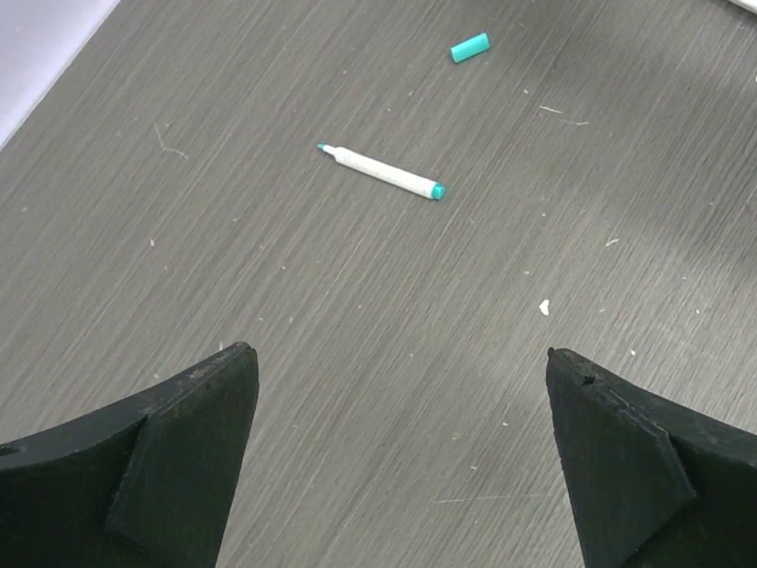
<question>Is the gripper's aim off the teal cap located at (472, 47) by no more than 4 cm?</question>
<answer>no</answer>
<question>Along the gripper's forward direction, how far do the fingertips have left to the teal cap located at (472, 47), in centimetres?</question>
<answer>The along-axis distance from the fingertips to the teal cap located at (472, 47) works out to 33.1 cm.</answer>
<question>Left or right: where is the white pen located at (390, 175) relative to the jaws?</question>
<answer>To center on the white pen located at (390, 175), the arm must translate left.</answer>
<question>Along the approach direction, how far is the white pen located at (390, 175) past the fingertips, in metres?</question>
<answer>Measured along the approach axis, the fingertips are short of the white pen located at (390, 175) by 0.243 m.</answer>
